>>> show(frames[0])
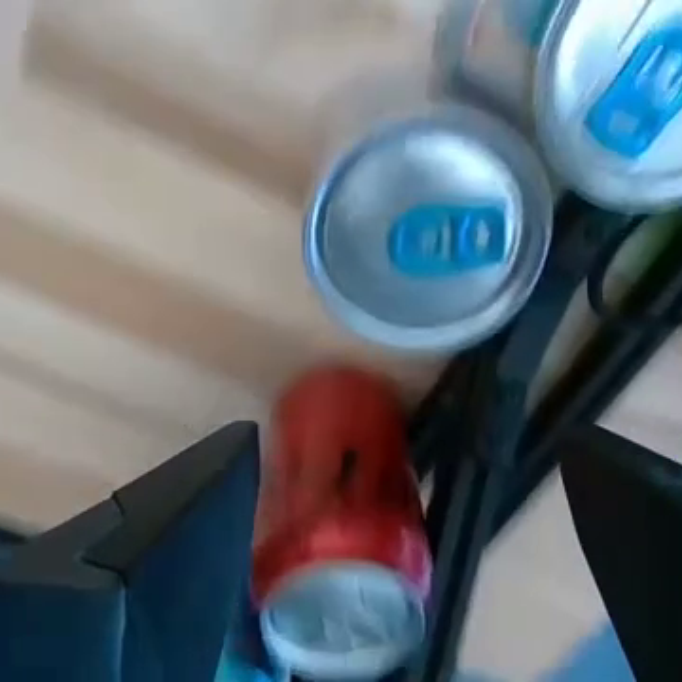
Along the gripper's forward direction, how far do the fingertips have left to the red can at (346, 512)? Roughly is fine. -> around 3 in
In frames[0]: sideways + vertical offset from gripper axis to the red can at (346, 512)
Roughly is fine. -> 1 in left / 3 in down
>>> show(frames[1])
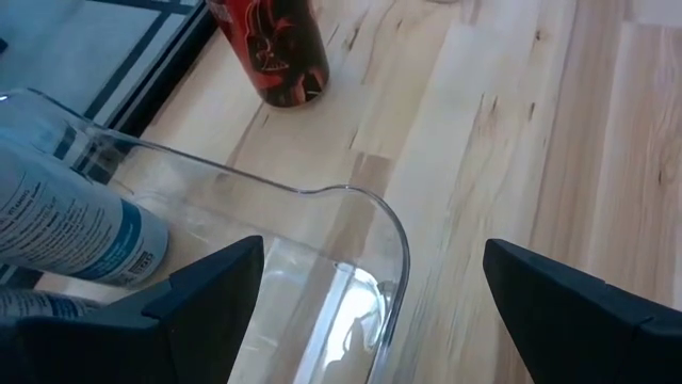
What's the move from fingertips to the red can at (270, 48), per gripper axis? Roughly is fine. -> 2 in left / 3 in up / 6 in forward
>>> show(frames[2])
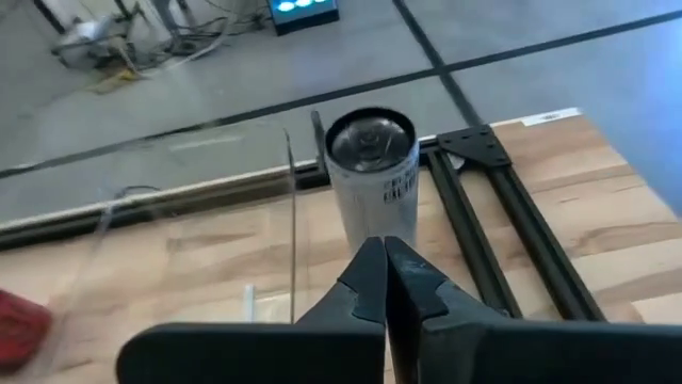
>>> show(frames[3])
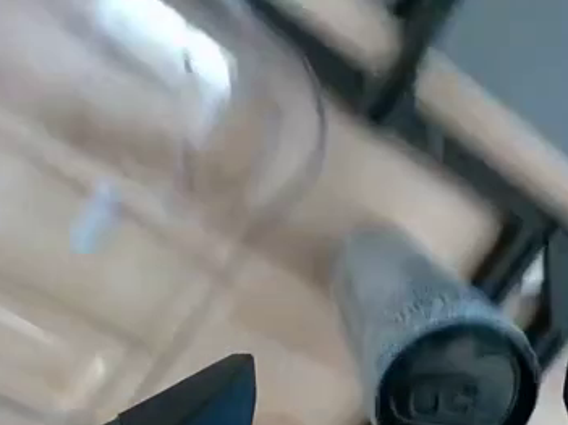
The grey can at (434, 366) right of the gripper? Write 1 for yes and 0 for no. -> 1
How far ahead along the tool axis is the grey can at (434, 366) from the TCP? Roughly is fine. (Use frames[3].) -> around 2 in
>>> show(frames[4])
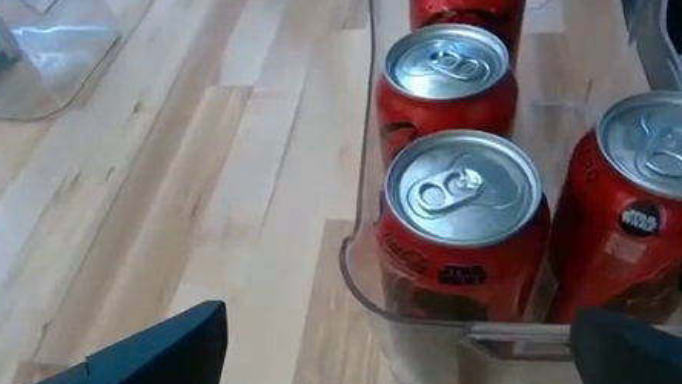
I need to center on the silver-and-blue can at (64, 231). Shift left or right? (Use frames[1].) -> left
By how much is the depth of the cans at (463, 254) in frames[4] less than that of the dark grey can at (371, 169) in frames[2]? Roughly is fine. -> 1 in
